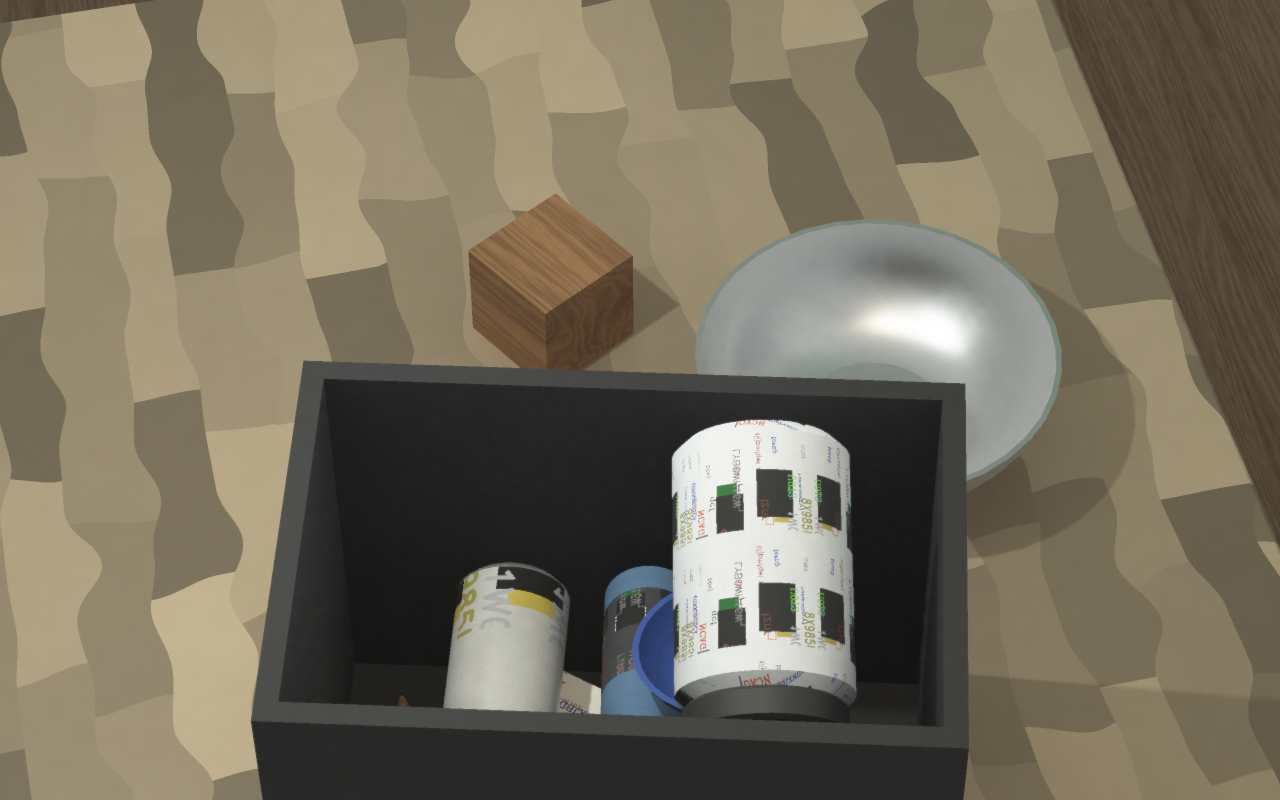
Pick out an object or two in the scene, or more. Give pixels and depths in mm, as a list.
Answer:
- bowl (893, 324): 1944 mm
- jar (763, 574): 1553 mm

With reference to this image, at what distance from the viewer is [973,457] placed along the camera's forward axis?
1.884m

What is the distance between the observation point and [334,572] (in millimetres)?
1712

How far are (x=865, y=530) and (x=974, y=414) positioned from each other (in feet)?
0.714

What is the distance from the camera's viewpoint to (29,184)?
2.030 m

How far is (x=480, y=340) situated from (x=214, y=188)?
189mm

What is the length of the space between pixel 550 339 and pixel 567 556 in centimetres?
19.6

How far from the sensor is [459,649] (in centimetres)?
167.2

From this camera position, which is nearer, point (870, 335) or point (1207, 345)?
point (870, 335)

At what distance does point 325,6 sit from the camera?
6.962ft

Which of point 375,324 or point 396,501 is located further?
point 375,324

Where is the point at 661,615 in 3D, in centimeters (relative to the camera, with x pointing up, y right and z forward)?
(-9.9, 1.0, 167.2)

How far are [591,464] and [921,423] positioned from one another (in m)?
0.155

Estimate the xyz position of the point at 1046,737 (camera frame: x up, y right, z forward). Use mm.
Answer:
(-165, 199, 1784)

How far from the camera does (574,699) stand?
1.705 m

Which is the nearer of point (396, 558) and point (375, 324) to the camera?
point (396, 558)

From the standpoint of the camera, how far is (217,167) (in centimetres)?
203.8

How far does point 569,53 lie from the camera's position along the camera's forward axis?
2.095m
